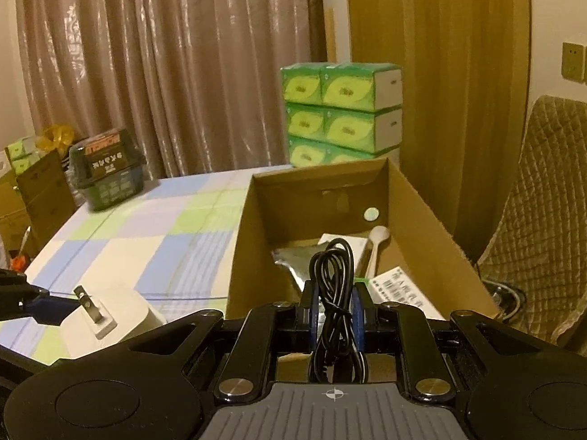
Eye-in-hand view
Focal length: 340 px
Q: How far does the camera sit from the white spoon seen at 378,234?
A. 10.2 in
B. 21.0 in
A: B.
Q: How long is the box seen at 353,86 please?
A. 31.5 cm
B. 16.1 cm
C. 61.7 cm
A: B.
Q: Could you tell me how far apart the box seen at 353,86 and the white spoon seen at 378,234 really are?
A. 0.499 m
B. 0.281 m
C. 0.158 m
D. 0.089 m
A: B.
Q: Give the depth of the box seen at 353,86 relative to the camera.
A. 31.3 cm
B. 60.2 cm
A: B.
